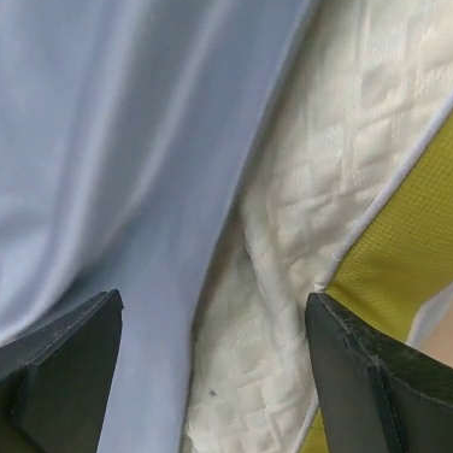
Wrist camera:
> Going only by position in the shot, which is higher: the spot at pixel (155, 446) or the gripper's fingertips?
In the shot, the gripper's fingertips appear higher than the spot at pixel (155, 446).
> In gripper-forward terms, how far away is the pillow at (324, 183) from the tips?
About 1.6 cm.
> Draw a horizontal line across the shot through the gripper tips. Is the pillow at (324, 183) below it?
No.
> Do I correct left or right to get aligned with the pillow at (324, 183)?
Should be right.
